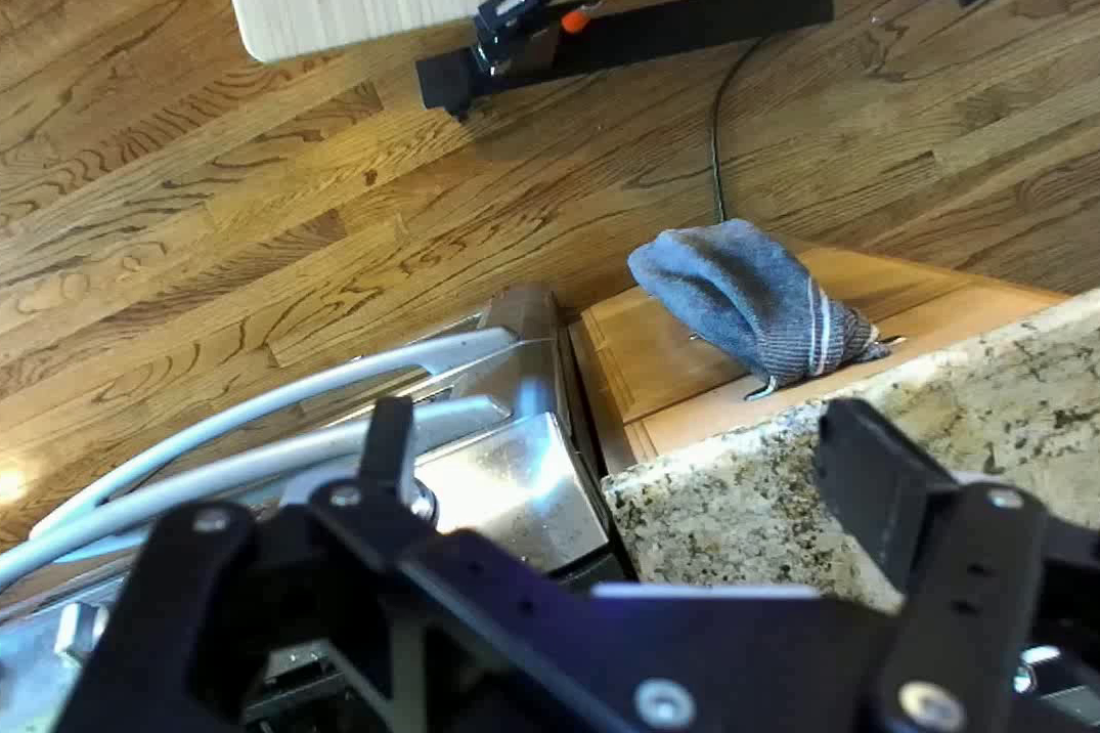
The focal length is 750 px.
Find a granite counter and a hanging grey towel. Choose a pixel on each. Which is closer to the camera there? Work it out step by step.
Granite counter: at (742, 509), depth ≈ 50.4 cm
Hanging grey towel: at (742, 294), depth ≈ 65.1 cm
Comparison: 50.4 < 65.1
Closer to the camera: granite counter
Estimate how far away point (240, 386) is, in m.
1.418
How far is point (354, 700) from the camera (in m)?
0.539
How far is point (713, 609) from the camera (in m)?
0.095
